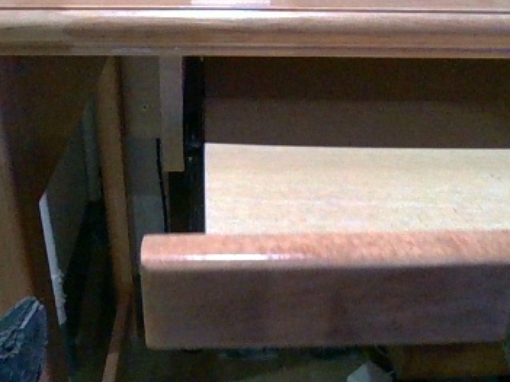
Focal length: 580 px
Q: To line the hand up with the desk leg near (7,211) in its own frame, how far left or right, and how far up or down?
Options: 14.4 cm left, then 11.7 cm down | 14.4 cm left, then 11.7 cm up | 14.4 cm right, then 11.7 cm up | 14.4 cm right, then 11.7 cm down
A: 14.4 cm left, then 11.7 cm down
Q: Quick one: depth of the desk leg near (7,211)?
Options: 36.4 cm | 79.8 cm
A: 36.4 cm
